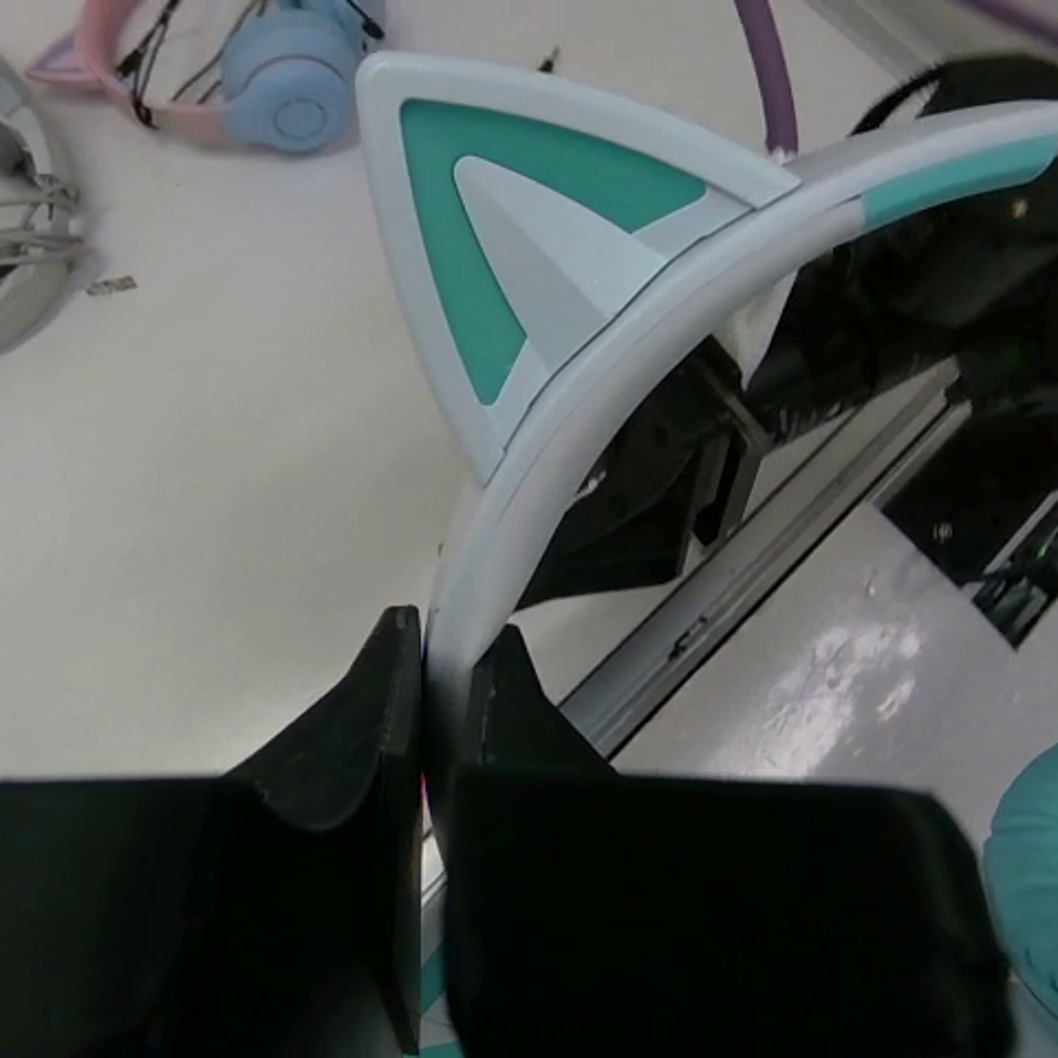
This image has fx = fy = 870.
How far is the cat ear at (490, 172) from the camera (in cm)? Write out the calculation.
Actual span ≈ 4.0 cm
Opposite edges: (379, 55), (621, 311)
Span in the image = sqrt((621 - 379)^2 + (311 - 55)^2) = 352 px
Distance = focal length * actual span / span in the image = 870 * 4.0 / 352 = 9.9 cm
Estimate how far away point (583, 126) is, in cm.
9.8
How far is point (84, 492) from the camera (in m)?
0.511
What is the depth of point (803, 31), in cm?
66.3
